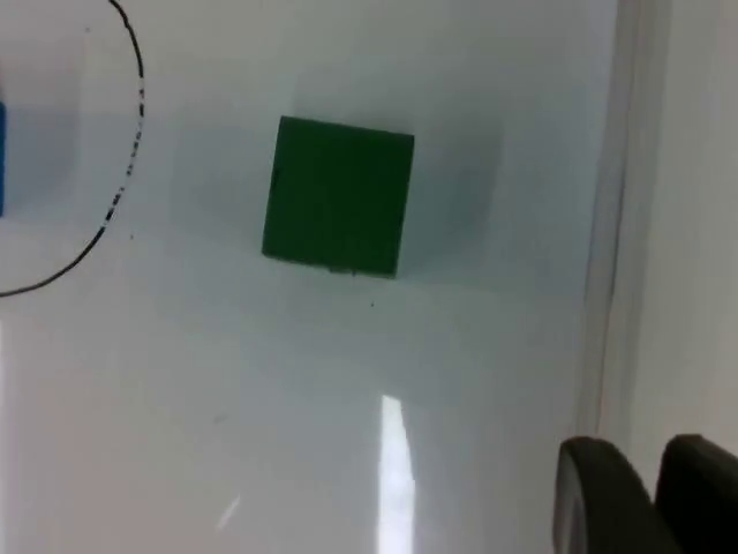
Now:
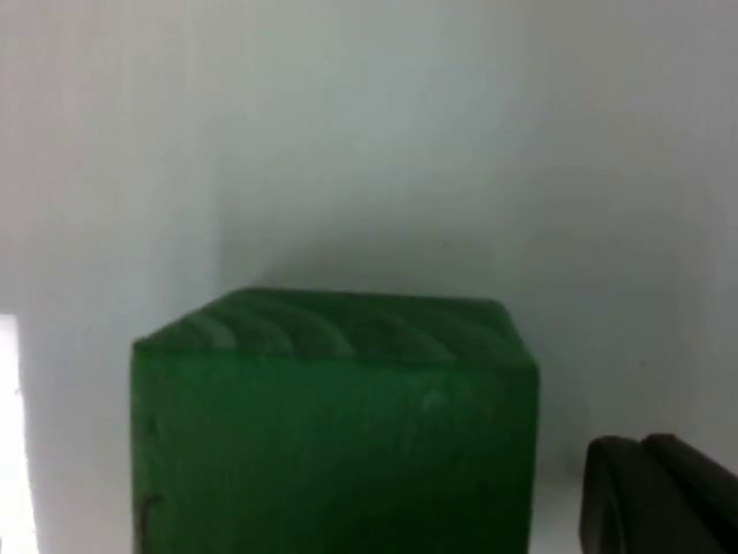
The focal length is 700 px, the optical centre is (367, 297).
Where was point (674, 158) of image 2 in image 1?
[490, 107]
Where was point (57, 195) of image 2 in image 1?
[220, 94]
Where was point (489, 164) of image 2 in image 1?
[414, 102]
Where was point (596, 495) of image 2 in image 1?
on the gripper
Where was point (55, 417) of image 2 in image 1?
[201, 196]
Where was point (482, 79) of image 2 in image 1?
[415, 66]
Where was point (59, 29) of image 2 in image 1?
[234, 23]
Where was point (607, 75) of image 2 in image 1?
[465, 71]
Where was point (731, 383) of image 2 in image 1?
[507, 205]
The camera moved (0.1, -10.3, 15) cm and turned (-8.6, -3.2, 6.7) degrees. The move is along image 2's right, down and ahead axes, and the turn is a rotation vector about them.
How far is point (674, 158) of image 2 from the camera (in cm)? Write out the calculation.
In image 1: (490, 107)
Lens distortion: small
Corrected for the turn = (490, 107) rotated by (8.6, 3.2, -6.7) degrees = (508, -31)
Shift in y = -31 - 158 = -189 px
Pixels from centre = -31 - 297 = -328 px
Depth = (focal length · move down - pixels from centre · move ahead) / shift = (700 · (-10.3) - (-328) · 15) / (-189) = (-7210 - (-4920)) / (-189) = -2290 / (-189) = 12.1 cm
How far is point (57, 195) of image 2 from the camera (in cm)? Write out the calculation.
In image 1: (220, 94)
Lens distortion: small
Corrected for the turn = (220, 94) rotated by (8.6, 3.2, -6.7) degrees = (224, -5)
Shift in y = -5 - 195 = -200 px
Pixels from centre = -5 - 297 = -302 px
Depth = (focal length · move down - pixels from centre · move ahead) / shift = (700 · (-10.3) - (-302) · 15) / (-200) = (-7210 - (-4530)) / (-200) = -2680 / (-200) = 13.4 cm
